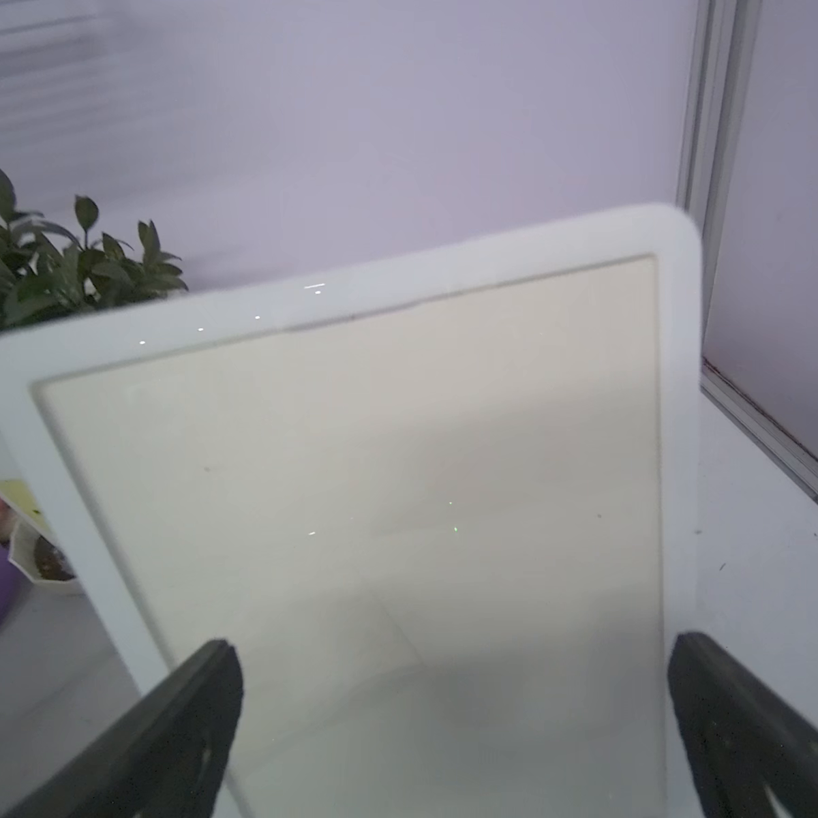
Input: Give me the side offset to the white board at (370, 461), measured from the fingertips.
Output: Around 0.9 inches to the left.
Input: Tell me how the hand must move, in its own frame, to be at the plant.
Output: Move 9.2 inches to the left, 1.2 inches up and 7.1 inches forward.
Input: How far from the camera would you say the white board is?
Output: Approximately 4.8 inches.
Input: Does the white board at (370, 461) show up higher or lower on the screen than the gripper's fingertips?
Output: The white board at (370, 461) is higher in the picture.
